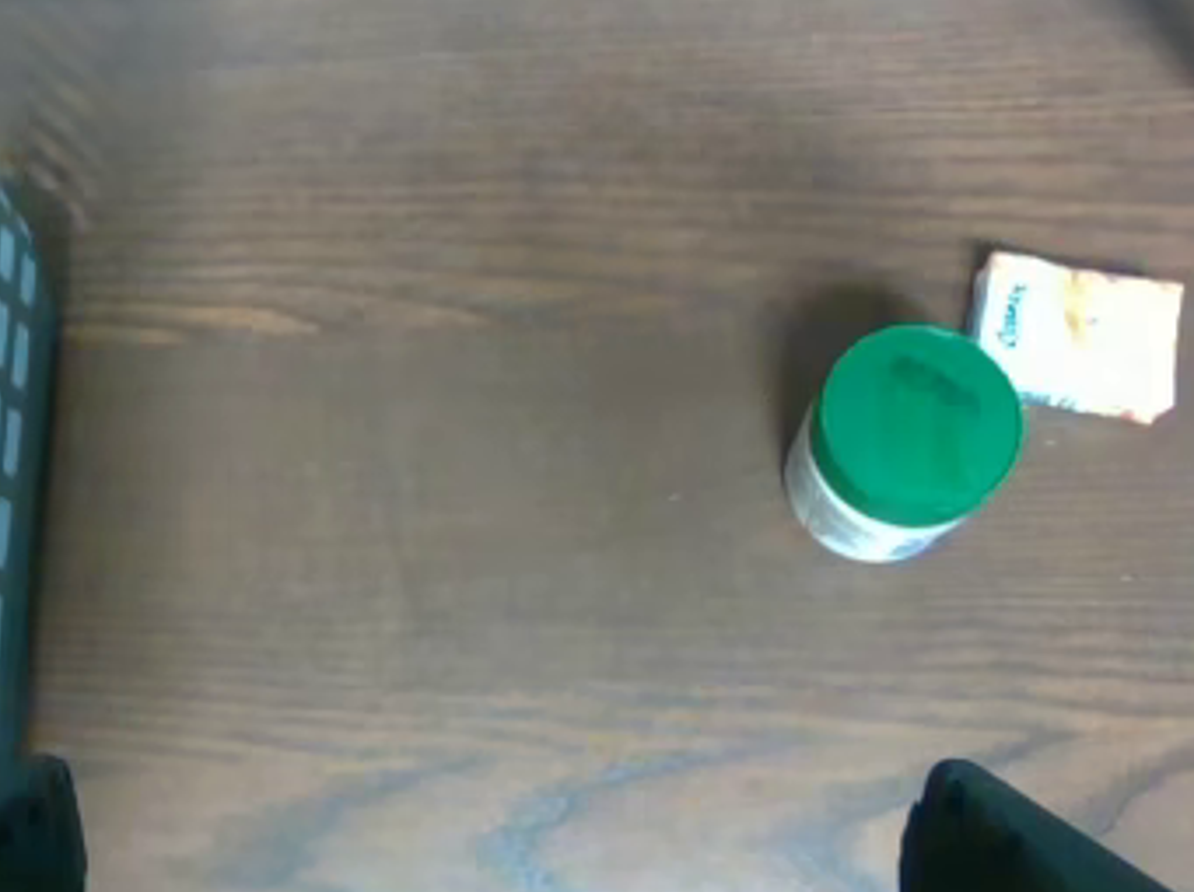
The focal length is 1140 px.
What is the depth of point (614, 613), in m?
0.448
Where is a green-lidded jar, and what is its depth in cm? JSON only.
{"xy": [908, 442], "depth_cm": 37.1}
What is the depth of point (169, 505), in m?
0.480
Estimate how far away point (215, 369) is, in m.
0.497
